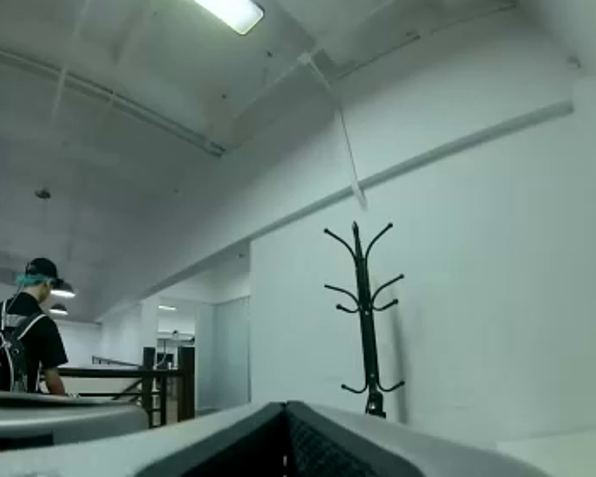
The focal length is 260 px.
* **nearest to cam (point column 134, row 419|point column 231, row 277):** Point column 134, row 419.
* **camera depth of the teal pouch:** Not in this picture.
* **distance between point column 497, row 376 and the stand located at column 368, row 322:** 0.65 metres.
